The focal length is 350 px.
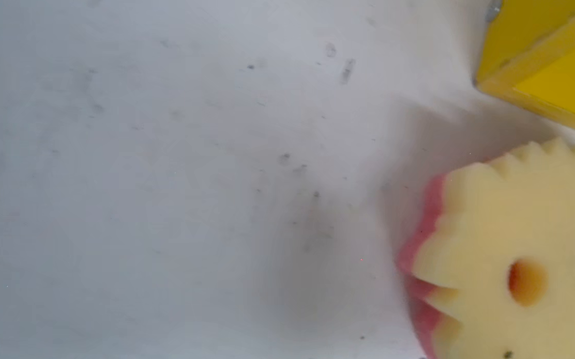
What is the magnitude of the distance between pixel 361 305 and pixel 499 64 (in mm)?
108

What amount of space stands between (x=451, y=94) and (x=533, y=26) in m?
0.042

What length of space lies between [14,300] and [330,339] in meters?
0.108

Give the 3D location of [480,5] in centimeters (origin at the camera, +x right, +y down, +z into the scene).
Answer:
(9.3, -7.9, 15.2)

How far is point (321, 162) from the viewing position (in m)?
0.143

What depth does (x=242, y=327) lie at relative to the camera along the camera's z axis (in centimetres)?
13.8

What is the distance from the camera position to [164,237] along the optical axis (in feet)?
0.467

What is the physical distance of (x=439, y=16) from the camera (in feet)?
0.496

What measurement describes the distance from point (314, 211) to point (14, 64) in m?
0.118

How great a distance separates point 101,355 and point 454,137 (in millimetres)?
156

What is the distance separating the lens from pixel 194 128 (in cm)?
14.6

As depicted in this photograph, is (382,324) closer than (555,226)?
No

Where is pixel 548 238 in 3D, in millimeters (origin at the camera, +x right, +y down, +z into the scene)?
(91, 20, 105)

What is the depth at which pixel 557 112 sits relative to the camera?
139mm

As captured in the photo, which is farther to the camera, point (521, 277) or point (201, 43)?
point (201, 43)

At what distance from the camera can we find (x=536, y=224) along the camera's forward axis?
0.346 feet

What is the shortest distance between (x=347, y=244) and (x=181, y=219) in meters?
0.064

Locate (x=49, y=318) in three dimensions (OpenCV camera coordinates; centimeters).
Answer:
(-7.8, 4.5, 14.0)

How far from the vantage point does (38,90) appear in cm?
14.9

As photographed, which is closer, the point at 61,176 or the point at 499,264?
the point at 499,264

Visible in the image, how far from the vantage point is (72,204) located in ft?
0.473
